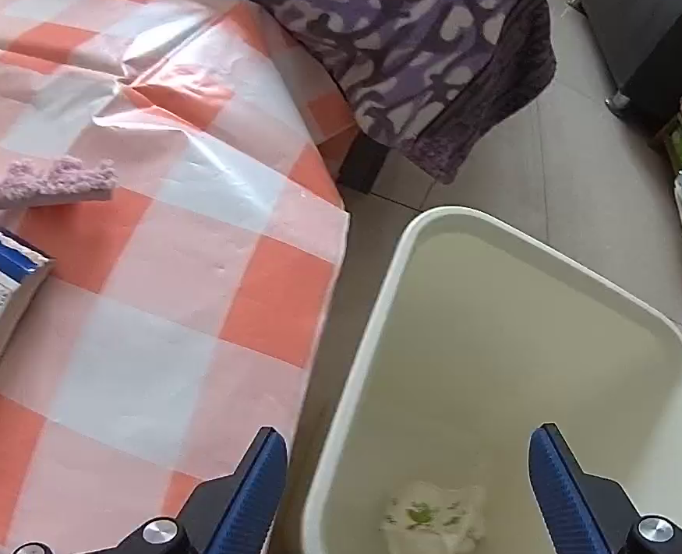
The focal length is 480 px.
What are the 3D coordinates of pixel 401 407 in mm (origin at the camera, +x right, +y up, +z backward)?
(56, -123, -440)

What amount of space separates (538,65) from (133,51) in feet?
1.19

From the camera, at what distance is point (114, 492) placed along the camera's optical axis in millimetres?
151

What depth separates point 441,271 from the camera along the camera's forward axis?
0.936 feet

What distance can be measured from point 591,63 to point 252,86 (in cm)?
121.9

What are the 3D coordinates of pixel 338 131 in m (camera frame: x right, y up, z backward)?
(-0.005, 0.141, -0.451)

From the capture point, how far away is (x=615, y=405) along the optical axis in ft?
0.99

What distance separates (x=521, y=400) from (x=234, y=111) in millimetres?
309

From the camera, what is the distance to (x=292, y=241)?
227 mm

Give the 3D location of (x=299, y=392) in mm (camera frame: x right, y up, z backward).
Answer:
(-17, -46, -190)

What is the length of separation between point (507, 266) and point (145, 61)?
0.26 m

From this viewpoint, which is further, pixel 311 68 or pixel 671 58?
pixel 671 58

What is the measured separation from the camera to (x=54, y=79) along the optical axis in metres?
0.23

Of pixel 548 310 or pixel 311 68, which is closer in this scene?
pixel 548 310

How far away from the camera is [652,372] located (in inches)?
10.89

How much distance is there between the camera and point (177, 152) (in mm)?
236

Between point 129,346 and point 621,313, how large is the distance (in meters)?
0.28

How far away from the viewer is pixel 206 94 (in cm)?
27.5

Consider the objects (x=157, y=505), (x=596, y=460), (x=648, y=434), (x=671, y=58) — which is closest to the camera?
(x=157, y=505)

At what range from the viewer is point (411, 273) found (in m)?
0.29

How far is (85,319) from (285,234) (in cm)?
10.1

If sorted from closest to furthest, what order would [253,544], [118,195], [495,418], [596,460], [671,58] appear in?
[253,544] < [118,195] < [596,460] < [495,418] < [671,58]

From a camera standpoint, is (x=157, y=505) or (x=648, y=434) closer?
(x=157, y=505)
